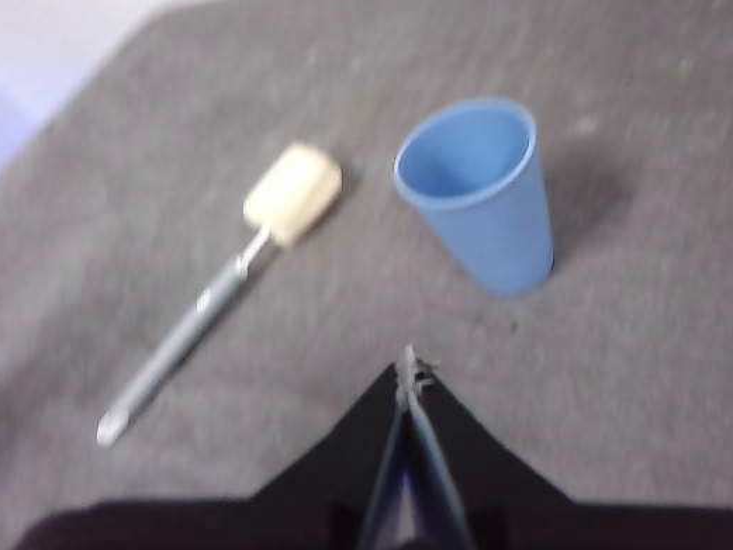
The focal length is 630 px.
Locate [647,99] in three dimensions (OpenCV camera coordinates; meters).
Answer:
(0.208, -0.130, 0.455)

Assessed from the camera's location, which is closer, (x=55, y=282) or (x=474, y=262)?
(x=474, y=262)

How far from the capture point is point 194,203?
0.629 m

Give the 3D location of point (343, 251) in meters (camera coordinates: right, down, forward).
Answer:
(-0.018, -0.019, 0.501)

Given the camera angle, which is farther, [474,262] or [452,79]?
[452,79]

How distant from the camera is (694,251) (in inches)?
14.51

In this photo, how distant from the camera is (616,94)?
47.2 centimetres

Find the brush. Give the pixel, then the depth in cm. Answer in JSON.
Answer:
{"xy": [238, 275], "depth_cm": 52.4}

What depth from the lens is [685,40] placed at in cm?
47.4

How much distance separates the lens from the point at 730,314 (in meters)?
0.337

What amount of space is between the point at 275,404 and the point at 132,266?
24.9 centimetres

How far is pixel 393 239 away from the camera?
0.485 meters

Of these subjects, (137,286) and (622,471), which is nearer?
(622,471)

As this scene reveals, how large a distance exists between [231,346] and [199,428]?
6.5cm

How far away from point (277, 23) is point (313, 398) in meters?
0.556

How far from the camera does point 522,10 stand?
590mm

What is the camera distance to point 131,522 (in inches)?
2.26

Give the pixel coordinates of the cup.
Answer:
(481, 193)

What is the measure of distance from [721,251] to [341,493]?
0.352 m
